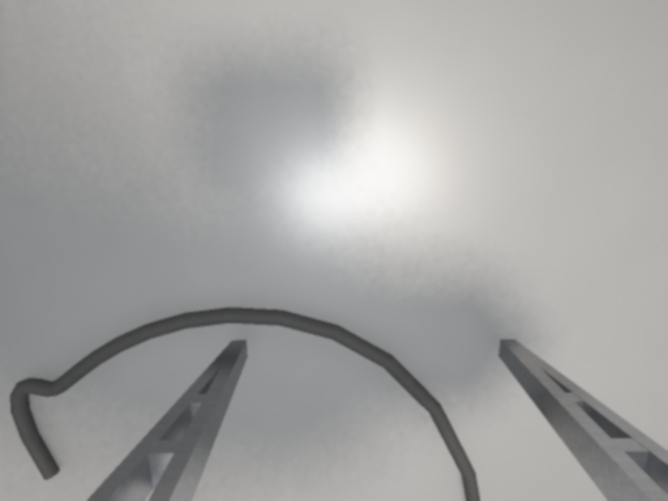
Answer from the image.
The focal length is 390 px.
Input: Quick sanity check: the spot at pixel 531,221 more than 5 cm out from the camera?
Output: yep
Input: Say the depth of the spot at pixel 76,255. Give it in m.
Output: I'd estimate 0.109 m.
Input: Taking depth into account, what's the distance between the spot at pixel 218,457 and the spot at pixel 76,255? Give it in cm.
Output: roughly 7.5 cm
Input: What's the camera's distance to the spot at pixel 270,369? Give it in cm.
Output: That's 11.7 cm.
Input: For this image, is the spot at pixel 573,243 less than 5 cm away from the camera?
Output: nope
